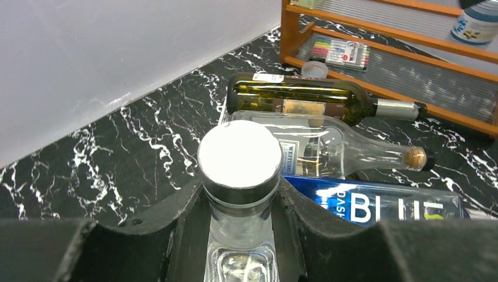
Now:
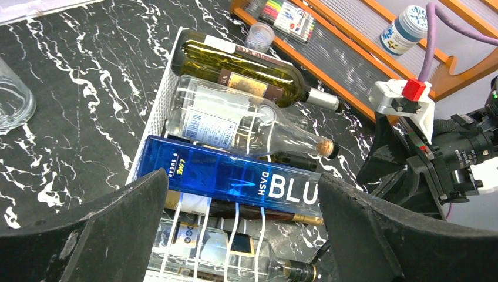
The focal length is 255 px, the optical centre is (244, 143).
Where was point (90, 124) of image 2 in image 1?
[165, 182]
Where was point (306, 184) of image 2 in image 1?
[399, 201]
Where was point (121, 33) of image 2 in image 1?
[188, 102]
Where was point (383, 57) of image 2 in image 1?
[466, 51]
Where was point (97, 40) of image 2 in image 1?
[170, 111]
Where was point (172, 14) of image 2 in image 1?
[230, 78]
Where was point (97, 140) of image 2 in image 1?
[172, 195]
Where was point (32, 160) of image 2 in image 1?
[119, 219]
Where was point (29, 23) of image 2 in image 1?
[121, 111]
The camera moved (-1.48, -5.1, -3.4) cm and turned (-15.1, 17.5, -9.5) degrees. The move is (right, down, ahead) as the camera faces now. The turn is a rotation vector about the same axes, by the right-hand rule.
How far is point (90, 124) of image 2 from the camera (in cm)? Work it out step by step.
Same point in image 1: (165, 182)
Lens distortion: small
With the camera's turn undone = (165, 182) rotated by (15.1, -17.5, 9.5) degrees = (67, 92)
Parallax in y = 92 - 124 = -32 px
Pixels from centre = 92 - 143 = -51 px
Depth = (focal length * move down - pixels from centre * move ahead) / parallax = (255 * (-5.1) - (-51) * (-3.4)) / (-32) = (-1300.5 - 173.4) / (-32) = -1473.9 / (-32) = 46.1 cm
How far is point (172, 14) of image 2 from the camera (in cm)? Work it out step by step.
Same point in image 1: (230, 78)
Lens distortion: small
With the camera's turn undone = (230, 78) rotated by (15.1, -17.5, 9.5) degrees = (161, -17)
Parallax in y = -17 - 14 = -31 px
Pixels from centre = -17 - 143 = -160 px
Depth = (focal length * move down - pixels from centre * move ahead) / parallax = (255 * (-5.1) - (-160) * (-3.4)) / (-31) = (-1300.5 - 544) / (-31) = -1844.5 / (-31) = 59.5 cm
